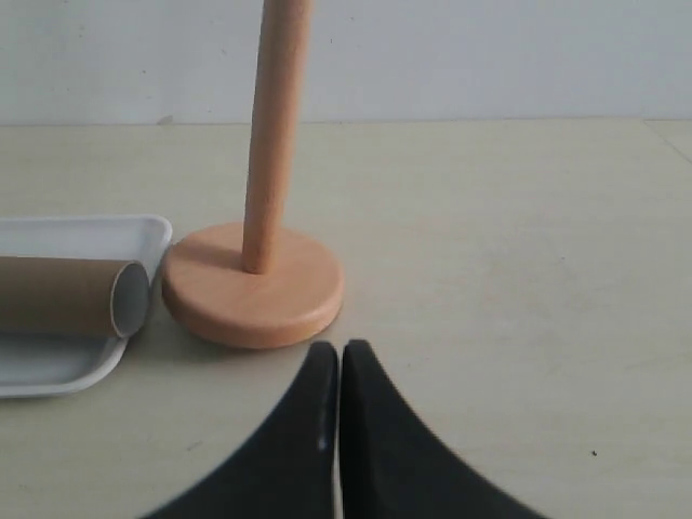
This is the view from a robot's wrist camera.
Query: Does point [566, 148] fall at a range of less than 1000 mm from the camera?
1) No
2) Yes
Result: 2
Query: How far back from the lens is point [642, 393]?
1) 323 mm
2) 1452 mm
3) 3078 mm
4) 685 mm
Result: 1
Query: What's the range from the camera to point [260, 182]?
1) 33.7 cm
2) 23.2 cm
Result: 1
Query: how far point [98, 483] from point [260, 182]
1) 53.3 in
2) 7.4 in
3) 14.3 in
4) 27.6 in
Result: 2
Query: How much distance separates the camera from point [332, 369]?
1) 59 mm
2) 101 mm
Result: 2
